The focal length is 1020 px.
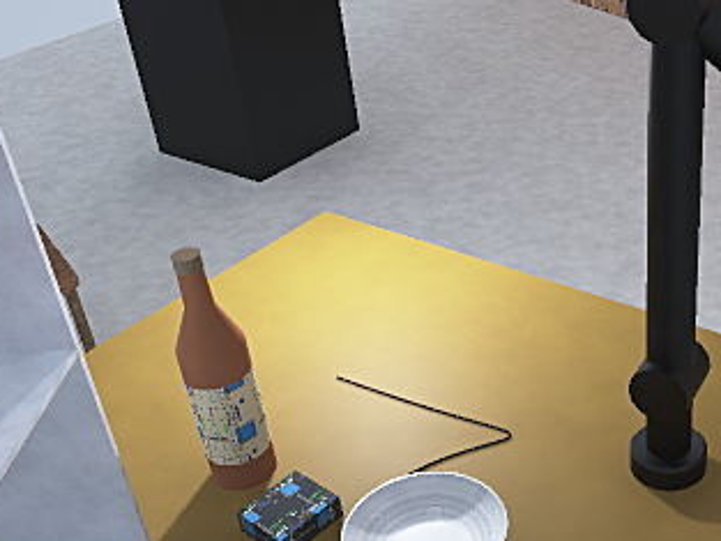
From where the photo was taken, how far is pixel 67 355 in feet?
3.356

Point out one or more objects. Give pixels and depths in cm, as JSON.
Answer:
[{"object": "bottle", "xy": [219, 383], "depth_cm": 116.8}, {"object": "bowl", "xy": [424, 532], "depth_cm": 112.8}]

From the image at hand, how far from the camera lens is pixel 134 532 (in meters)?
1.154

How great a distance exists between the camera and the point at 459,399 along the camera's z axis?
4.354 feet

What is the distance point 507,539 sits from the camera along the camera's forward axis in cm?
110.2
